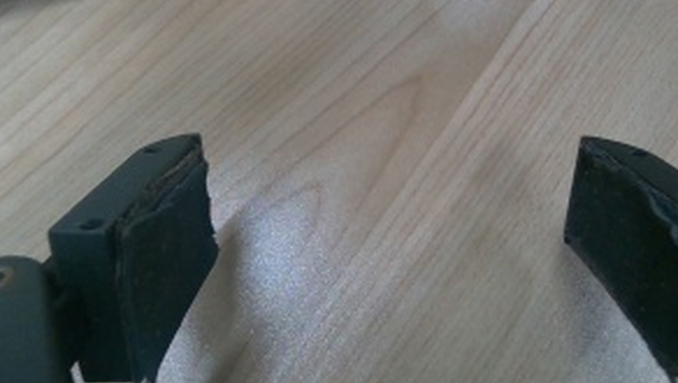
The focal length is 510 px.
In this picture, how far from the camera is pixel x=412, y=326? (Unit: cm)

about 10.9 cm

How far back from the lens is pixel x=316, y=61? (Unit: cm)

about 13.4 cm

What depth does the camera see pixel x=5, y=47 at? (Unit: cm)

about 13.6 cm

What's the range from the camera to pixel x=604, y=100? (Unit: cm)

about 13.0 cm

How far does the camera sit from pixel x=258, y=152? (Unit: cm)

about 12.5 cm

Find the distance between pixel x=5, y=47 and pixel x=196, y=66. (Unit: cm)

about 5.2 cm

